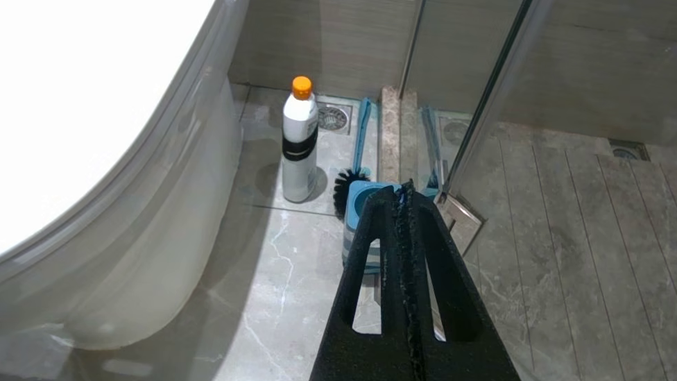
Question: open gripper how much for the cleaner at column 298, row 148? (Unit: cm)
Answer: My estimate is 6.3 centimetres.

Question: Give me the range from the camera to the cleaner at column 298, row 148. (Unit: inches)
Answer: Around 31.5 inches.

